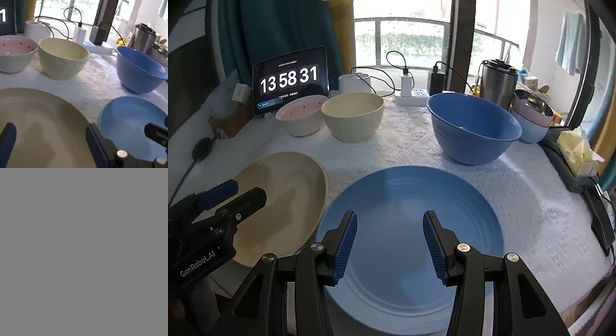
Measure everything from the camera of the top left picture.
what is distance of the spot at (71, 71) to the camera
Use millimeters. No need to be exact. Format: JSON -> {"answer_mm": 294}
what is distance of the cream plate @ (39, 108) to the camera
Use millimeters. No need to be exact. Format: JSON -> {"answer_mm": 221}
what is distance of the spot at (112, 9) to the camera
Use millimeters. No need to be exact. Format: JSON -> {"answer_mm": 619}
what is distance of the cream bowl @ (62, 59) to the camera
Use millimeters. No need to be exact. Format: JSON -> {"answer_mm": 266}
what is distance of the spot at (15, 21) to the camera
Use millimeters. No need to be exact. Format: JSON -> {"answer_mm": 379}
